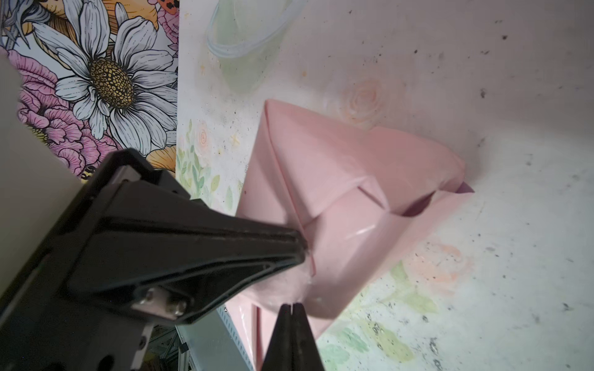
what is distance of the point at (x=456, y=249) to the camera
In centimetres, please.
Approx. 16.3 cm.
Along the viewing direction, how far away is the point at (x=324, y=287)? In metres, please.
Approx. 0.089 m.
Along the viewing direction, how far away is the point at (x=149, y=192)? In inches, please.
Approx. 3.5 in.
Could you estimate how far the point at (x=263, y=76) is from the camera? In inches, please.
Approx. 11.8 in.
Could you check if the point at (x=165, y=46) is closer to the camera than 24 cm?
No.
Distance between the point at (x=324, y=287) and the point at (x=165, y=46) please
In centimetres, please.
Approx. 69.8 cm.
